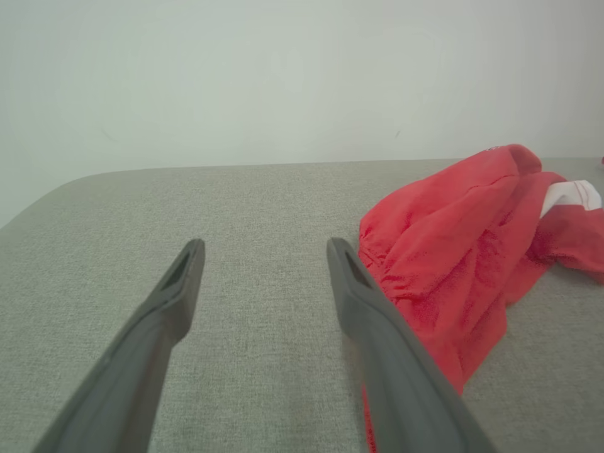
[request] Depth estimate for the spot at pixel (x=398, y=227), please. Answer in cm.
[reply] 22.8 cm.
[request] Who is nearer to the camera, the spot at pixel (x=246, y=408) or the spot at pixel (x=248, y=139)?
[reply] The spot at pixel (x=246, y=408).
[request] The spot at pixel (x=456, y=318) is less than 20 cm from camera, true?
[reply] Yes.
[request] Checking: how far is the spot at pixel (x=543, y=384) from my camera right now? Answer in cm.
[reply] 19.1 cm.
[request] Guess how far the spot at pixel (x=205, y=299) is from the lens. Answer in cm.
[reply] 22.3 cm.
